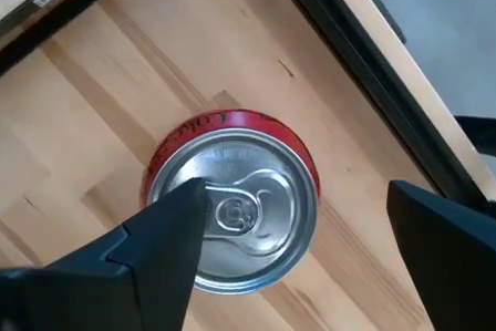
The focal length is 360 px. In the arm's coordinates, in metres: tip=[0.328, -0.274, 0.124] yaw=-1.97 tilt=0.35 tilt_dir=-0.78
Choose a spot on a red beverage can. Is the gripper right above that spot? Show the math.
Red beverage can: at (231, 215)
Going straight down, the gripper lands at: (301, 190)
Gap right in the image ≈ -0.022 m
Gap up in the image ≈ -0.007 m
Image right, in the arm's axes = (cos(yaw), sin(yaw)) = (cos(-1.97), sin(-1.97)) = (-0.389, -0.921)
Image up, in the arm's axes = (-sin(yaw), cos(yaw)) = (0.921, -0.389)
Move = gap right * image right + gap up * image up = -0.022 * (-0.389, -0.921) + (-0.007) * (0.921, -0.389) = (0.002, 0.023) m
Target = tip + move = (0.328, -0.274) + (0.002, 0.023) = (0.330, -0.251) m
Length of the move = sqrt(0.002^2 + 0.023^2) = 0.023 m
Lined up (within 0.02 m)? 0.023 >= 0.02, so no
